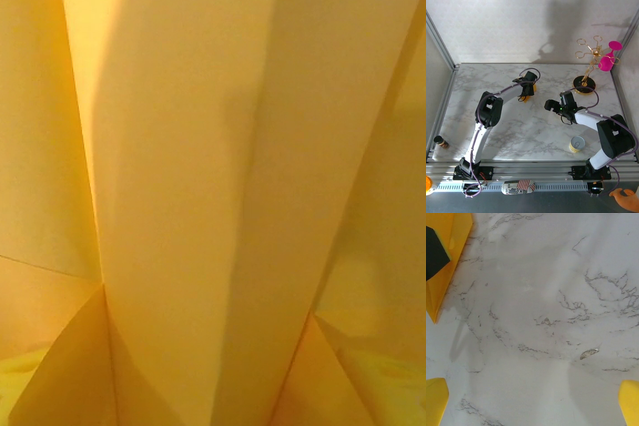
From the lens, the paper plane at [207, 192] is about 7.5cm away.
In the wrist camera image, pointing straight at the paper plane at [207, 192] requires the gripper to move up.
